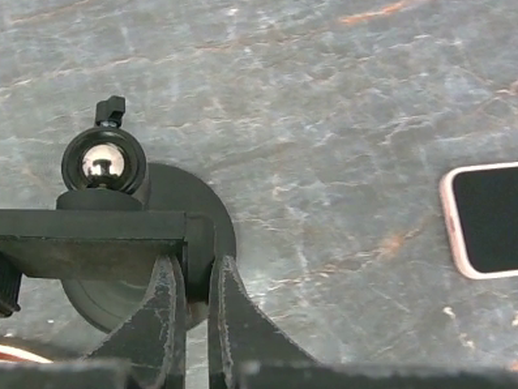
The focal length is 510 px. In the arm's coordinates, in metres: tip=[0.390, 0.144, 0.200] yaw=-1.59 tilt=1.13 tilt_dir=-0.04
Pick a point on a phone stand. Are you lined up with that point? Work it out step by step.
Phone stand: at (73, 253)
Spot straight below the gripper: (192, 304)
Gap right in the picture: about -0.036 m
Gap up in the picture: about 0.003 m
Picture right, in the arm's axes = (cos(yaw), sin(yaw)) = (cos(-1.59), sin(-1.59)) = (-0.019, -1.000)
Picture up, in the arm's axes = (-sin(yaw), cos(yaw)) = (1.000, -0.019)
Move = gap right * picture right + gap up * picture up = -0.036 * (-0.019, -1.000) + 0.003 * (1.000, -0.019) = (0.004, 0.036) m
Target = tip + move = (0.390, 0.144) + (0.004, 0.036) = (0.394, 0.180) m
Distance to move = sqrt(0.004^2 + 0.036^2) = 0.036 m
Lined up (within 0.02 m)? 0.036 >= 0.02, so no
